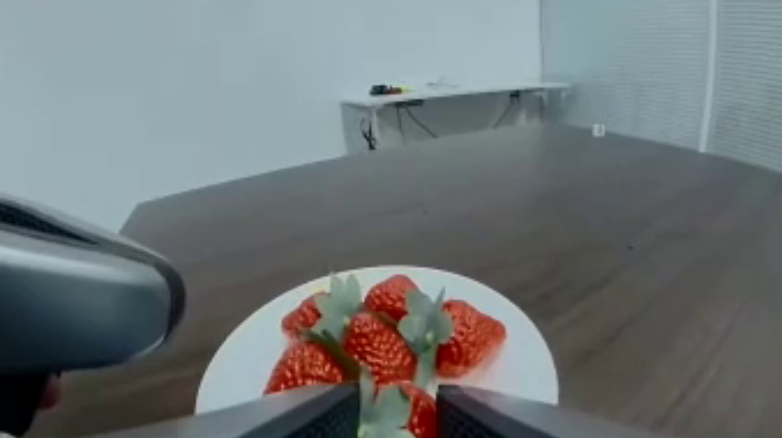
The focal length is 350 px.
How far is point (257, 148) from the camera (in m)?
1.880
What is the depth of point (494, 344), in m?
0.136
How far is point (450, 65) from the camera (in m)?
1.951
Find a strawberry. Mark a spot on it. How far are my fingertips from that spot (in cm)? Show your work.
Where the fingertips would meet: pixel (380, 382), depth ≈ 10.7 cm
Strawberry: pixel (474, 340), depth ≈ 13.2 cm
Forward = object depth - fingertip depth = 13.2 - 10.7 = 2.5 cm
Right of the fingertips ≈ 3.5 cm
Down from the fingertips ≈ -0.5 cm
Straight-line distance = sqrt(forward^2 + right^2 + down^2) = sqrt(2.5^2 + 3.5^2 + (-0.5)^2) = 4.3 cm
